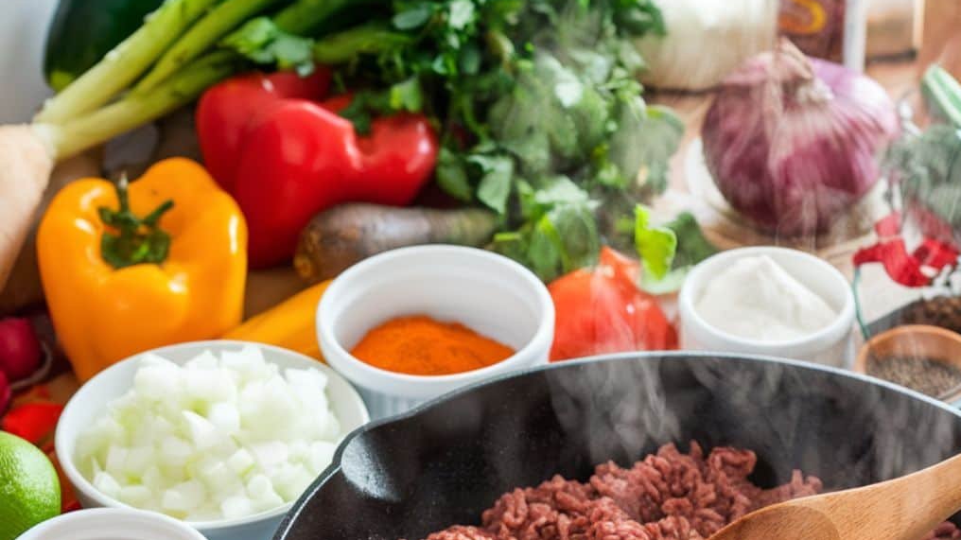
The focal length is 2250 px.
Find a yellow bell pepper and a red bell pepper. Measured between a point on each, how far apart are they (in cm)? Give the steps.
Yellow bell pepper: pixel (142, 263), depth ≈ 96.0 cm
Red bell pepper: pixel (305, 154), depth ≈ 98.3 cm
Gap in the image plane ≈ 8.4 cm
Depth gap = 98.3 − 96.0 = 2.3 cm
Total distance = √(gap in the image plane² + depth gap²) = √(8.4² + 2.3²) = 8.7 cm
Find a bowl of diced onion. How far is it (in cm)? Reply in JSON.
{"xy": [208, 438], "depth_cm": 86.6}
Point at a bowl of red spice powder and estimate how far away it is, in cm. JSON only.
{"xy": [431, 323], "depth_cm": 96.0}
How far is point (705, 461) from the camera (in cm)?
84.3
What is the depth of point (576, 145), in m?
1.017
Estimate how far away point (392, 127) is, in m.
1.006
